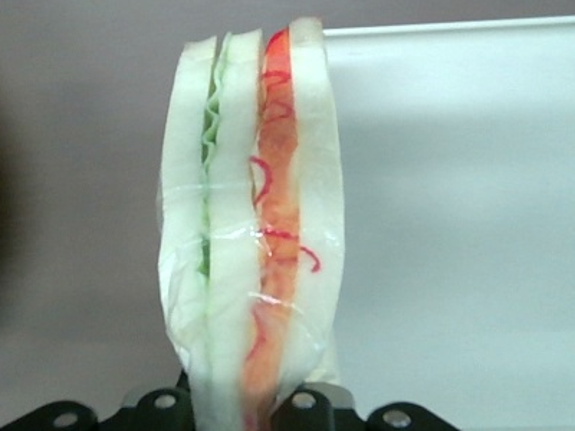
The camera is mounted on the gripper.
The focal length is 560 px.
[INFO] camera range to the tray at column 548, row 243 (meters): 0.31
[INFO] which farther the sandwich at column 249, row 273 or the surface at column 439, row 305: surface at column 439, row 305
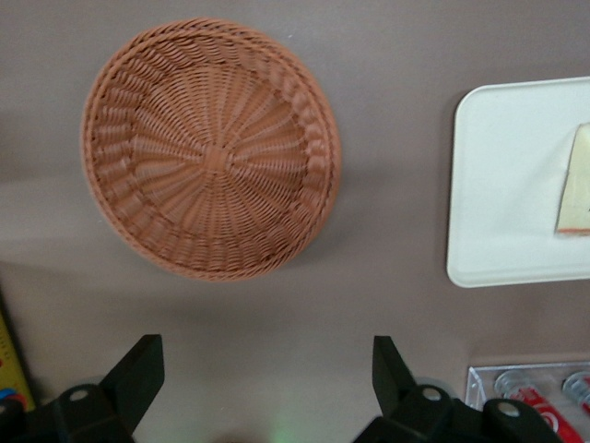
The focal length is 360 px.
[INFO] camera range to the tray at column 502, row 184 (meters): 0.46
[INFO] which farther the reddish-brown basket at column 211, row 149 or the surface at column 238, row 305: surface at column 238, row 305
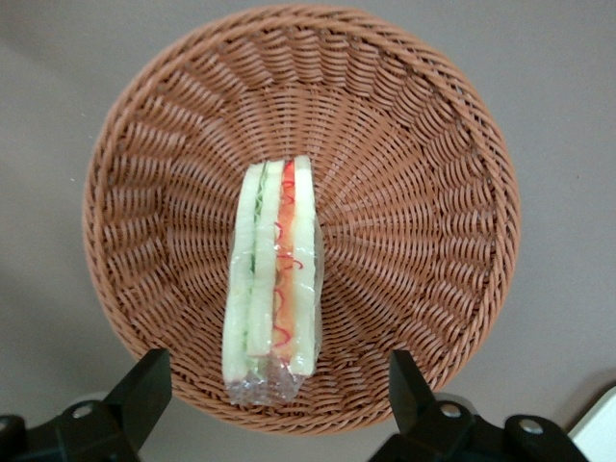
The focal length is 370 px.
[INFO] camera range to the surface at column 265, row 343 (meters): 0.19
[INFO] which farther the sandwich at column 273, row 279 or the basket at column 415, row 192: basket
